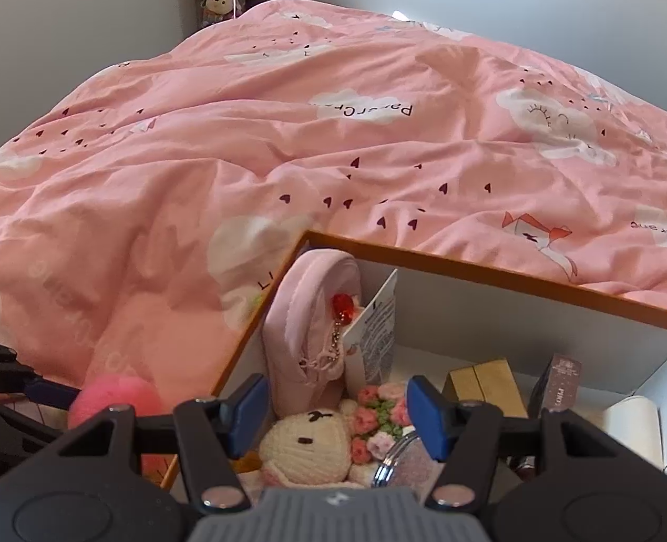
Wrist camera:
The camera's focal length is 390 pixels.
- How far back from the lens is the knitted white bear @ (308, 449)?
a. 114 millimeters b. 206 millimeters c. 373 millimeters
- b
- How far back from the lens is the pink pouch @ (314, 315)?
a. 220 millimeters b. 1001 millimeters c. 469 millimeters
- a
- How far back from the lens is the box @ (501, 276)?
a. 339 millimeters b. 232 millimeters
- b
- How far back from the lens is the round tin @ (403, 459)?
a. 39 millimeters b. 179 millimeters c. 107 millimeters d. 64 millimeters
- b
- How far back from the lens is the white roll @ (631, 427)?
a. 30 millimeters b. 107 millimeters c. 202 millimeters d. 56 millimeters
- c
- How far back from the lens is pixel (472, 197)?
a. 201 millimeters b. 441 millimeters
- b
